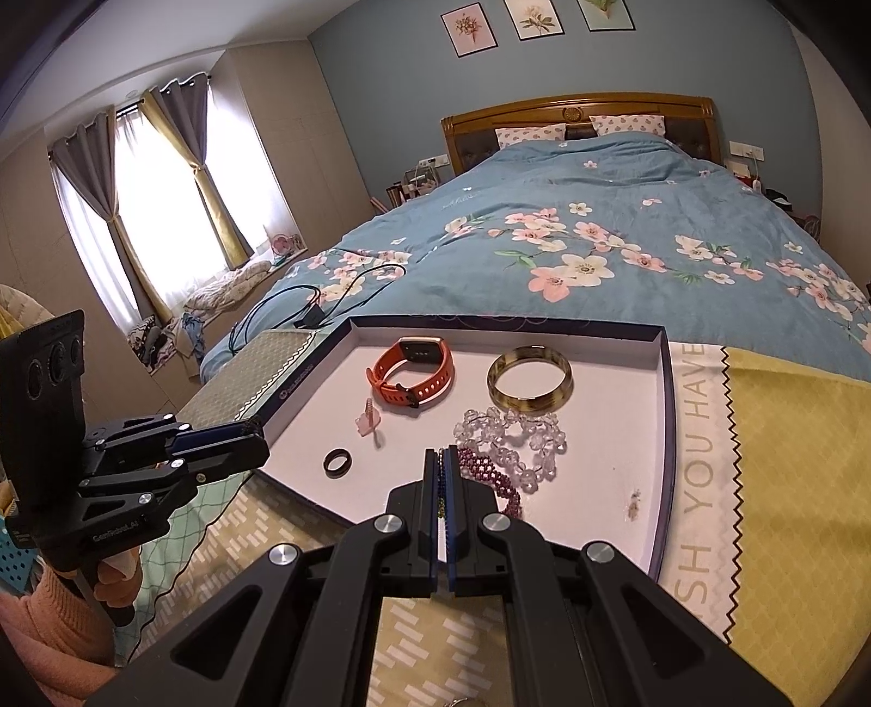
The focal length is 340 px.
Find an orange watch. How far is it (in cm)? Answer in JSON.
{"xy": [415, 349], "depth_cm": 28.4}
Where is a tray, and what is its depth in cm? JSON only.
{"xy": [618, 416], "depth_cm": 19.1}
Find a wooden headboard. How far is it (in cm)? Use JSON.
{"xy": [464, 148], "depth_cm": 189.2}
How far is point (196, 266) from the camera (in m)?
1.894
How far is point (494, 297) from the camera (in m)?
0.466
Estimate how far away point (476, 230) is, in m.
0.657
